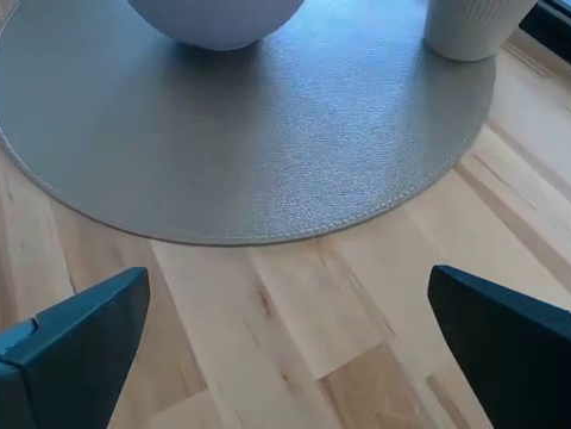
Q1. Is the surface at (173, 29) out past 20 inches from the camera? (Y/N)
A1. N.

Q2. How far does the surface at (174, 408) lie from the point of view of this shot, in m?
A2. 0.153 metres.

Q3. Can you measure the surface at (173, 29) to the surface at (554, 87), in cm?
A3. 25.5 centimetres.

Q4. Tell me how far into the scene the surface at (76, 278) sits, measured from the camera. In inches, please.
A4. 7.3 inches.

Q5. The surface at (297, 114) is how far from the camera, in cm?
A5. 24.6 centimetres.

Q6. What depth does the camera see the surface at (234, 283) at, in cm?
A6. 18.2 centimetres.

